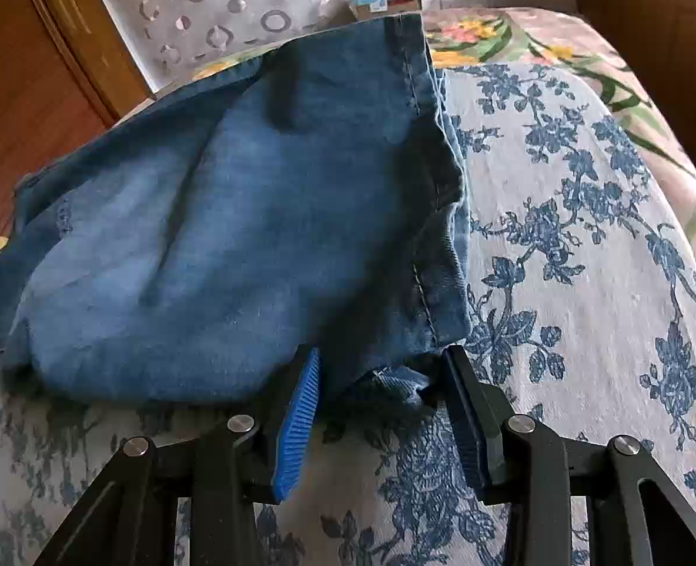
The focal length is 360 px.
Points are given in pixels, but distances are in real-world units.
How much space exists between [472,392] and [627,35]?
1.720 m

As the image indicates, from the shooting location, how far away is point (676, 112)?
0.797 meters

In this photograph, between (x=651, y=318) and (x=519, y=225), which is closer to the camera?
(x=651, y=318)

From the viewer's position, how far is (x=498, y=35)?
2.919 ft

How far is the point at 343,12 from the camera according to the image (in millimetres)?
1564

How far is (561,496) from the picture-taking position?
51mm

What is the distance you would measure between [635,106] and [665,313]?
29.39 inches

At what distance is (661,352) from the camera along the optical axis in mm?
103

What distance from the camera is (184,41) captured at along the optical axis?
5.405 feet

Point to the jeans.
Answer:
(218, 229)

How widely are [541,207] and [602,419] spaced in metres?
0.099

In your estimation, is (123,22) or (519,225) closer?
(519,225)

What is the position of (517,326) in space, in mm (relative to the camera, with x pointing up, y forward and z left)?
(-18, 130, -65)

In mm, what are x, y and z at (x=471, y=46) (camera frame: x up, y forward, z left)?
(697, 876, -354)

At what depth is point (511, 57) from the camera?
80.2 centimetres

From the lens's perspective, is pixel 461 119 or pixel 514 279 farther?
pixel 461 119

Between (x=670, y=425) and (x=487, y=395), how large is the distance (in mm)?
87

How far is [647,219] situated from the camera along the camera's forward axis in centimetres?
13.1
